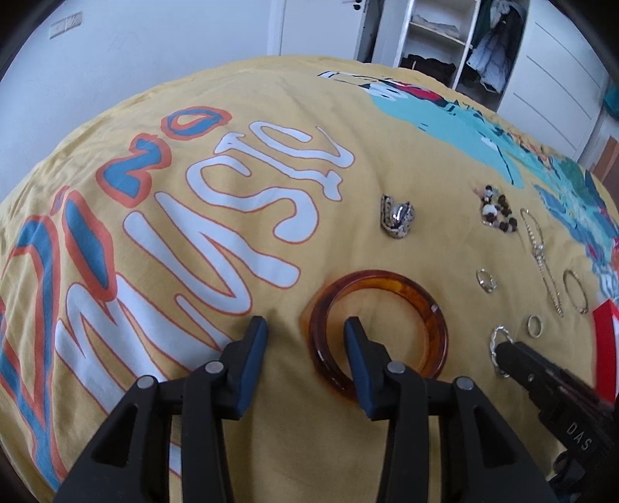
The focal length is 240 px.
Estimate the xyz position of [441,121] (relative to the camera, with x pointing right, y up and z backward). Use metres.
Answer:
(0.253, 0.261, -0.336)

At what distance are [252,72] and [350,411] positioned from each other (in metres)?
0.576

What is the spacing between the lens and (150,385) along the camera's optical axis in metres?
0.061

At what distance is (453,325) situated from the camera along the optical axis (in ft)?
0.389

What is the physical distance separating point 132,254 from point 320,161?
15.5cm

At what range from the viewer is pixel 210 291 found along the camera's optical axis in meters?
0.106

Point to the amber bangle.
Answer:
(390, 305)

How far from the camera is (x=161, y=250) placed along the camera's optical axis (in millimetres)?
112

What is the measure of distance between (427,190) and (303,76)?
38.0cm

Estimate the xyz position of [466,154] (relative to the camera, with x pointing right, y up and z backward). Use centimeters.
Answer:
(22.8, 15.2, -25.8)

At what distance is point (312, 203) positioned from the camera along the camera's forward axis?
6.04 inches

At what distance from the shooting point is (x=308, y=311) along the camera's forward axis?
0.110 meters

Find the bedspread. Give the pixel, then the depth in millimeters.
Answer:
(232, 97), 270 millimeters

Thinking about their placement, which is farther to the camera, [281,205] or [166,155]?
[166,155]

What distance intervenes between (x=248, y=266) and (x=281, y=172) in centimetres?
8.7

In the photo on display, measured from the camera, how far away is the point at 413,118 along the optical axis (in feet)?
1.007

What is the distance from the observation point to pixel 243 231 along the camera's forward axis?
5.13 inches

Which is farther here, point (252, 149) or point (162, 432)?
point (252, 149)

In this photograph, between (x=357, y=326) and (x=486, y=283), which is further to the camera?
(x=486, y=283)
